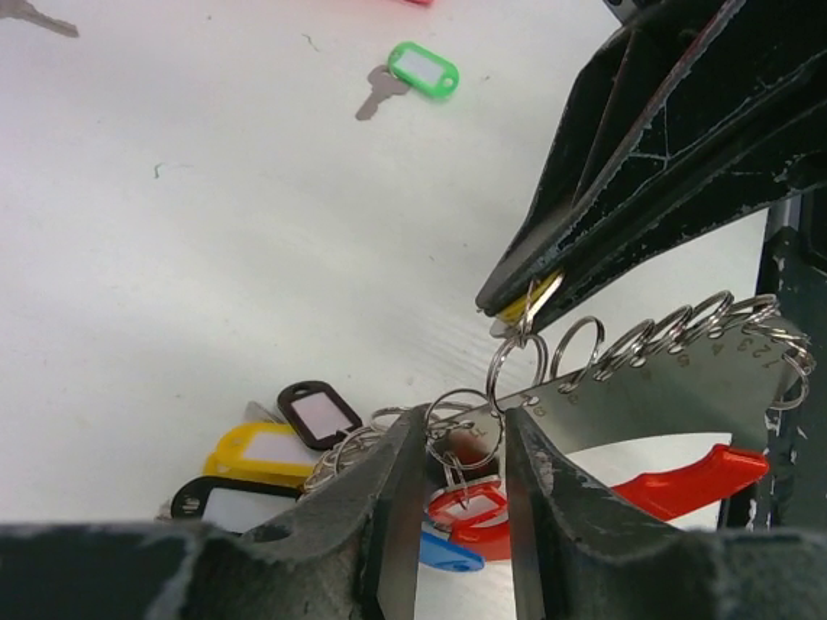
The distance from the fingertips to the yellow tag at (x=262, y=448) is 0.094 m.
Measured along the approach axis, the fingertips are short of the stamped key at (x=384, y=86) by 0.255 m.
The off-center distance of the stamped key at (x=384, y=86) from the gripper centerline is 0.048 m left.
